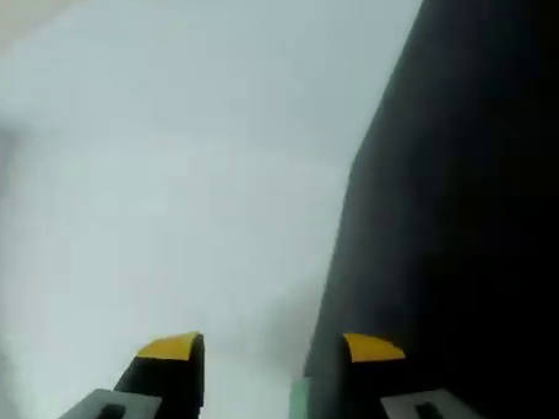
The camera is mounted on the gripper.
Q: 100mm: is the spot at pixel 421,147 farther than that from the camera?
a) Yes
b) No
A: a
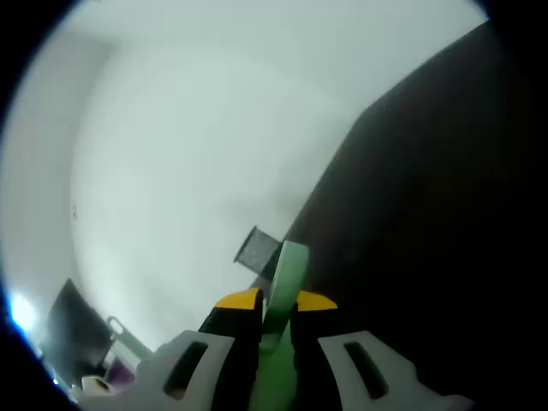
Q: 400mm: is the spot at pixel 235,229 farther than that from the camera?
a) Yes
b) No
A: a
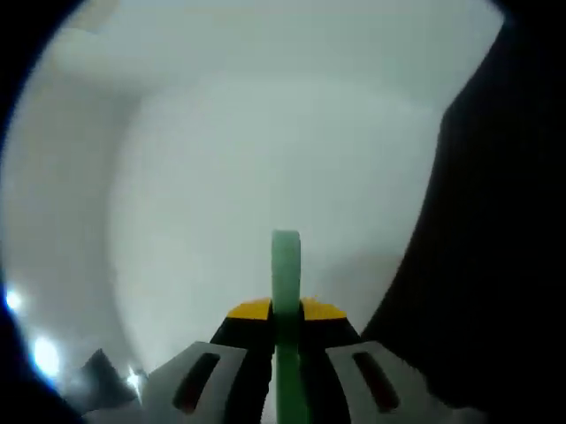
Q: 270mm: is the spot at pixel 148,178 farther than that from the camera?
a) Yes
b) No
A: a
